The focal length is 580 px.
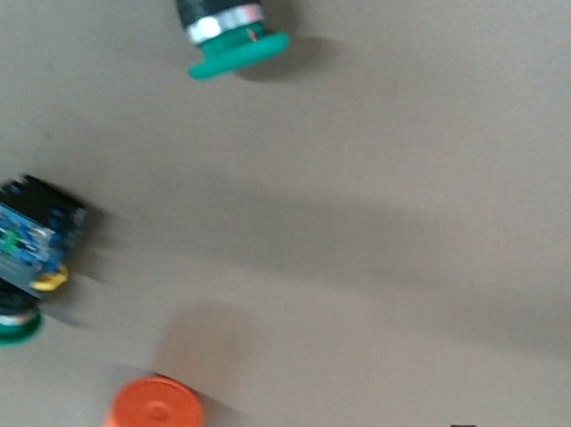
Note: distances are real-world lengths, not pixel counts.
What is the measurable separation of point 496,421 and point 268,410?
11.6cm

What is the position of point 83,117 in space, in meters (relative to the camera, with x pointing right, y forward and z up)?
(-0.089, 0.260, 0.043)

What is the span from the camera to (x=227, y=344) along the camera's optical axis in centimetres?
29.2

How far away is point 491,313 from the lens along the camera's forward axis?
24.7 cm

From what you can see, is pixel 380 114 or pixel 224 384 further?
pixel 224 384

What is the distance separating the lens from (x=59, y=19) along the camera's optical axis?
24.5cm

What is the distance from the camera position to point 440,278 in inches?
9.73

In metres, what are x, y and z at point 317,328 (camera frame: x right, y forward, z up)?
(0.015, 0.274, -0.055)

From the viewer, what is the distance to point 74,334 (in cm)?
31.7

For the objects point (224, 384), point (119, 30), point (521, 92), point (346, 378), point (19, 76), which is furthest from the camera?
point (224, 384)

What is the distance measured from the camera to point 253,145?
0.803 feet

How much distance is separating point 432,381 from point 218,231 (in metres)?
0.125

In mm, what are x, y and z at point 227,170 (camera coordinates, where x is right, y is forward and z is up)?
(-25, 253, 19)

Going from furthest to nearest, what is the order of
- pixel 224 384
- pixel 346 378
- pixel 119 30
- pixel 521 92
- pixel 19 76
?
pixel 224 384, pixel 346 378, pixel 19 76, pixel 119 30, pixel 521 92

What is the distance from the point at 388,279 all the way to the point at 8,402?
25.0 centimetres

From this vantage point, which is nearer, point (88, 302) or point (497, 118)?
point (497, 118)

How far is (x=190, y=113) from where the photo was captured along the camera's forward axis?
0.809ft

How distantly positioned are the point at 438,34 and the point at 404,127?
37mm

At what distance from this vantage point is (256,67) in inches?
9.11

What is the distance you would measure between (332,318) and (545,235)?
0.335 ft

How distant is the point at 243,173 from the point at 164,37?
6.4cm

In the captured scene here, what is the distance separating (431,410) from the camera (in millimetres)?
276
